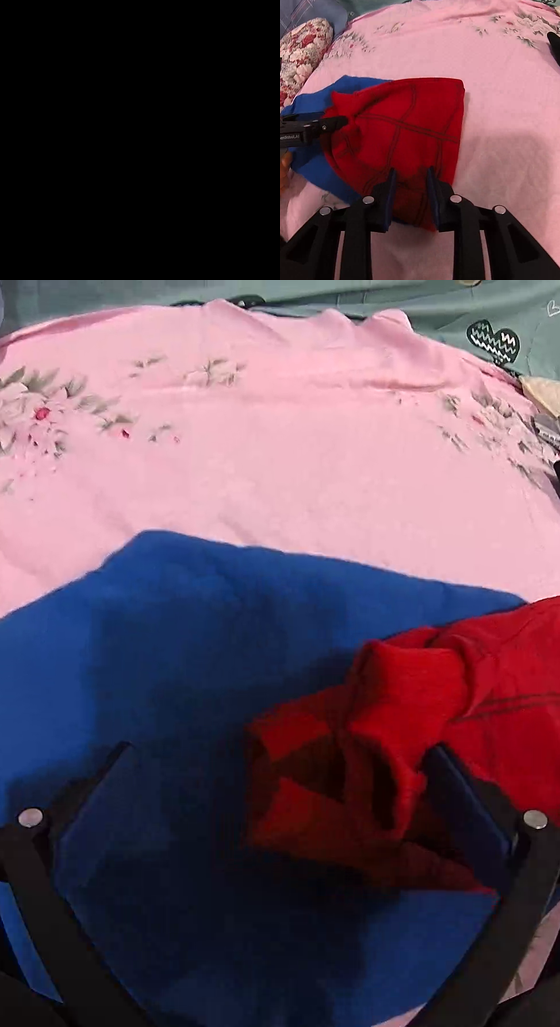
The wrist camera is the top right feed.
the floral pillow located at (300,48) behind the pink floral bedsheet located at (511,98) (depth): 194 millimetres
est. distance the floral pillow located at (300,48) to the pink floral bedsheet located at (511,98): 688 millimetres
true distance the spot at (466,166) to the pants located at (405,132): 69 millimetres
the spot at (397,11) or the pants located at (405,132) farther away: the spot at (397,11)
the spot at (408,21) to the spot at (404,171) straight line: 410 millimetres
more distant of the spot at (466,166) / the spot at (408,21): the spot at (408,21)
